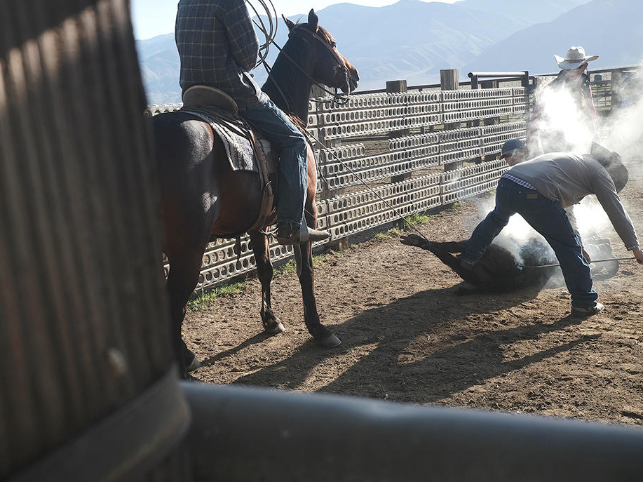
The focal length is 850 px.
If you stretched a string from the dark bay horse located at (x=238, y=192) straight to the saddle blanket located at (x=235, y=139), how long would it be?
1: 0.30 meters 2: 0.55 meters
1
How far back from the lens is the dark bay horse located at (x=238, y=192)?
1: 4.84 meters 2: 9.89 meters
1
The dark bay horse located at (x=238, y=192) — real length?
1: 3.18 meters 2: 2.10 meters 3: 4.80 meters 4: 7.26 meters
2
